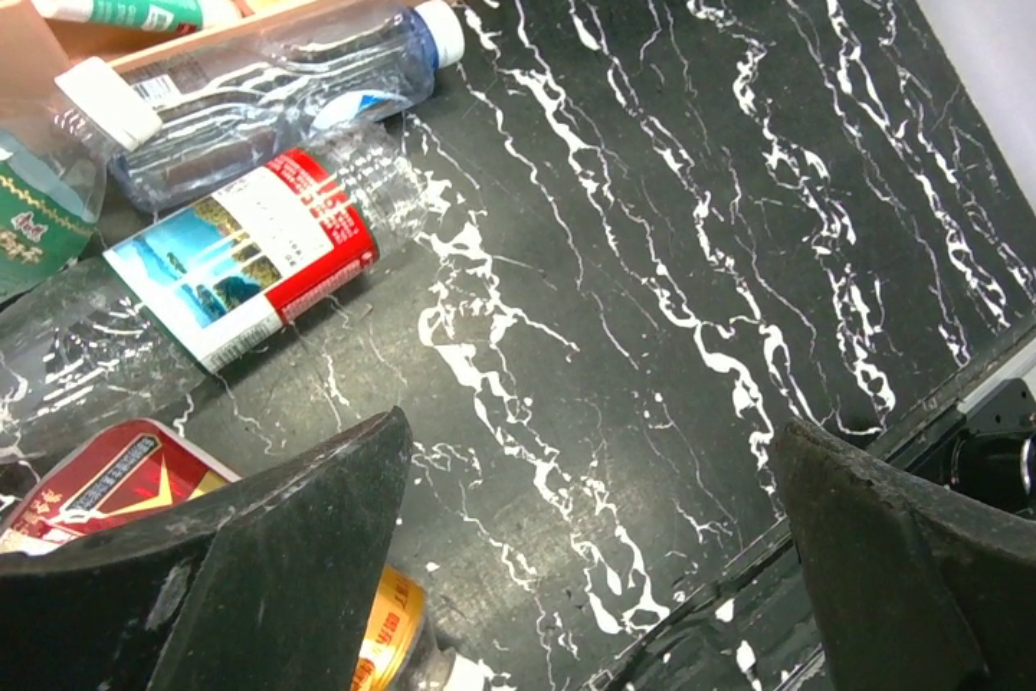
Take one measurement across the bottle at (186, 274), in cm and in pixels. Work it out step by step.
Physical size ≈ 6.0 cm
Endpoints: (159, 222), (231, 358)
Size in the image = sqrt((231 - 159)^2 + (358 - 222)^2) = 154 px
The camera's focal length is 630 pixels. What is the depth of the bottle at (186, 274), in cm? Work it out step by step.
Depth = focal length * physical size / size in the image = 630 * 6.0 / 154 = 24.5 cm
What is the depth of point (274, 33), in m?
0.294
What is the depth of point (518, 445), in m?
0.340
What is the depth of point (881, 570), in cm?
9.3
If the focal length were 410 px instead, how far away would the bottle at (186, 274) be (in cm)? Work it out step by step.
Depth = focal length * physical size / size in the image = 410 * 6.0 / 154 = 16.0 cm
